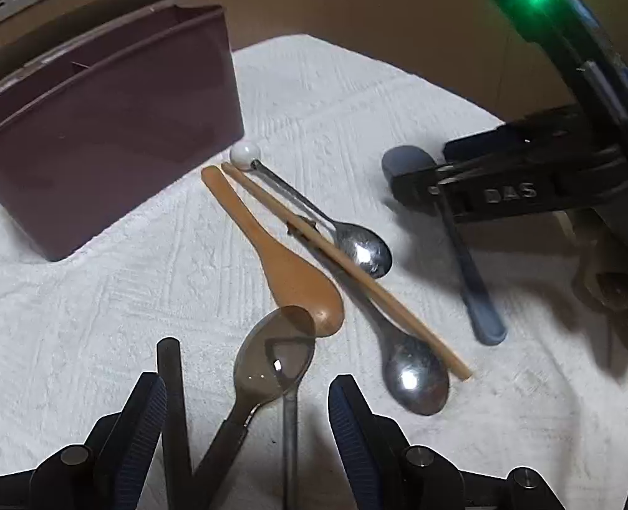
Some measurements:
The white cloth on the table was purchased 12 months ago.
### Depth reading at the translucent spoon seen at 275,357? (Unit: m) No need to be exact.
0.16

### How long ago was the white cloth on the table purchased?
12 months ago.

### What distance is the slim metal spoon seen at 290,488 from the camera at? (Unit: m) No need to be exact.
0.14

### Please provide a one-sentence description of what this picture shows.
Several spoons and a wooden stick lie on a white cloth beside a maroon container, with black gripper parts visible at the bottom and on the right.

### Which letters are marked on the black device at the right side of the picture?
The letters "DAS".

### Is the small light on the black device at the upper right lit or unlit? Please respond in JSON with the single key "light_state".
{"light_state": "lit"}

